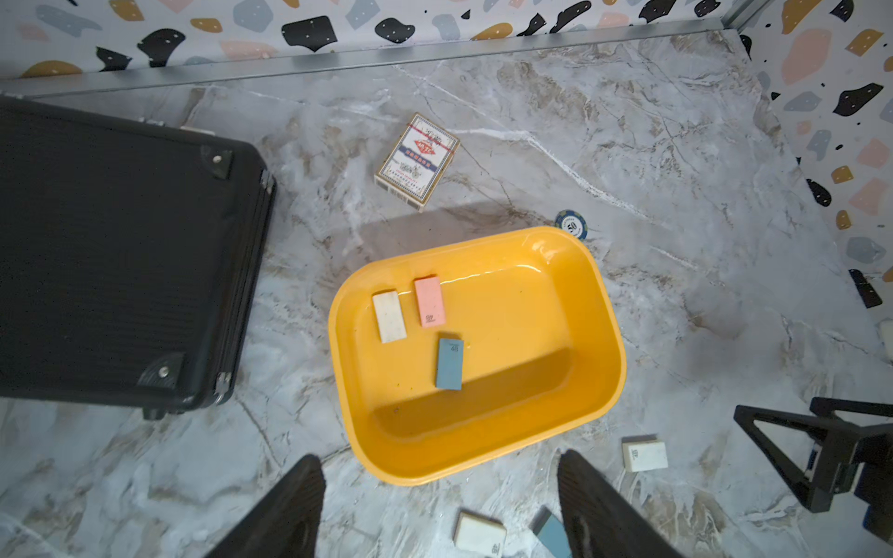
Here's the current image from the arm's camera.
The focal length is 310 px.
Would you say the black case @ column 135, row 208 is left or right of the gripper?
Left.
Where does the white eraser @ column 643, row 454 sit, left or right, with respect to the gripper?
Right.
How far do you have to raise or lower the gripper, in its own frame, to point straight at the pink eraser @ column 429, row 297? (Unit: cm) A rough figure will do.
Down: 6 centimetres.
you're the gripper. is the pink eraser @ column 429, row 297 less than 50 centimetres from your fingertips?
Yes.
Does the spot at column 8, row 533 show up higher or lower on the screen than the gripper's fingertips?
Lower.
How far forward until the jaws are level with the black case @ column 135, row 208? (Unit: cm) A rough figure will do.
~18 centimetres.
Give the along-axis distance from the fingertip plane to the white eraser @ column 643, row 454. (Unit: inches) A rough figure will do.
~6 inches.
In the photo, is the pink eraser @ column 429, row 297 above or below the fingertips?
Above.
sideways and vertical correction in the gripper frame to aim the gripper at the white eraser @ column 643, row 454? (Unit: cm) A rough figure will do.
Right: 21 centimetres and down: 20 centimetres.
